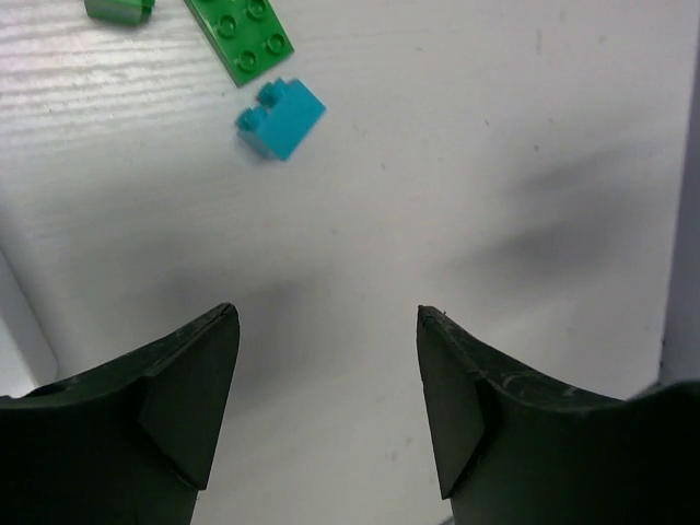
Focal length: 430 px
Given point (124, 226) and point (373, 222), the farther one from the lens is point (373, 222).
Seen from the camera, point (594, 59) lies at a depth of 0.314 m.
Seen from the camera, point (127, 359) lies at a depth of 0.095 m.
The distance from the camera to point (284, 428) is 0.274 m.
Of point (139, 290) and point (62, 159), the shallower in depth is point (62, 159).
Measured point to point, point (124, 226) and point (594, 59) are 0.339 m apart.
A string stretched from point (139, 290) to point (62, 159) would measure 0.068 m.
